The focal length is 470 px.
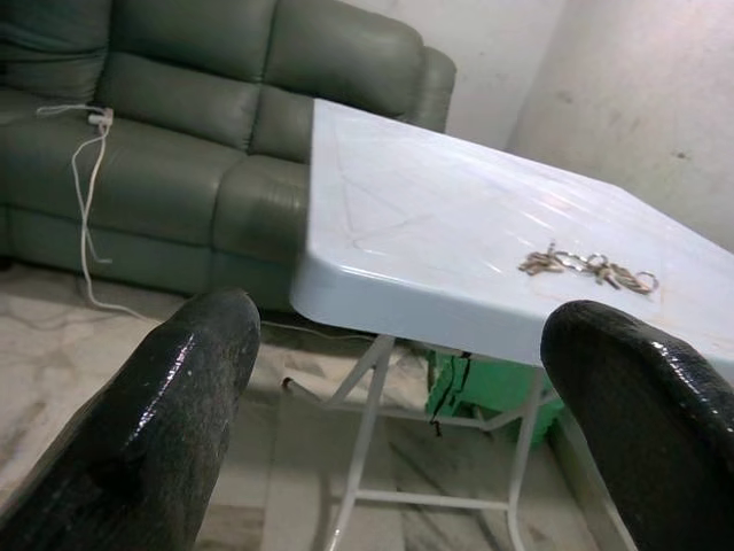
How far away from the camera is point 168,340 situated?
7.2 centimetres

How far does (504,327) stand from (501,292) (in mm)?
35

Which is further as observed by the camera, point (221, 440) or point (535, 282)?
point (535, 282)

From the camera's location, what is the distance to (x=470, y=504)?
36.43 inches

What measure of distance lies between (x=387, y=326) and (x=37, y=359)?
110.5 cm

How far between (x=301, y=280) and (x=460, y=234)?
19.1 centimetres

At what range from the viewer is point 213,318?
82 mm

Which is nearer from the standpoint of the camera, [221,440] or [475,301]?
[221,440]

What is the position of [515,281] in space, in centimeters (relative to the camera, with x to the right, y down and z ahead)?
(11.5, 0.8, 37.6)

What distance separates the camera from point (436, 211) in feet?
1.601

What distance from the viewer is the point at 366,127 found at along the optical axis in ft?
2.568

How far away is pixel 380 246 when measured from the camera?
0.354m

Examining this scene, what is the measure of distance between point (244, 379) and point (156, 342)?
2.4 centimetres

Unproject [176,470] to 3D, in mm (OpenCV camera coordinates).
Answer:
(-27, 27, 63)

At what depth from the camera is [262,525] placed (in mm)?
887

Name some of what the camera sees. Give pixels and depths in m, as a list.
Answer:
- keys [592,265]: 0.477 m

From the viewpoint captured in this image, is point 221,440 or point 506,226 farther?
point 506,226

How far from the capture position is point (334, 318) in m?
0.306
